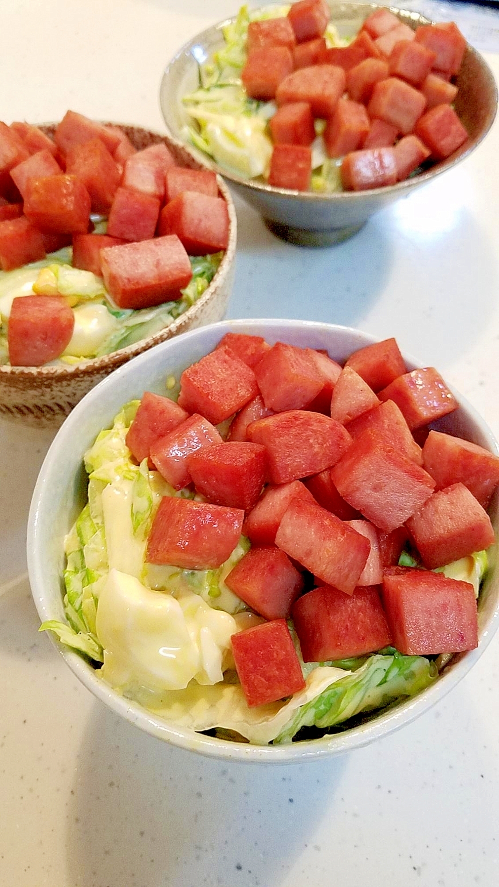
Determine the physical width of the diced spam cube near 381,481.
Roughly 0.019 metres.

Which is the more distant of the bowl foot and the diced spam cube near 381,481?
The bowl foot.

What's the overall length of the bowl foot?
Roughly 0.040 metres.

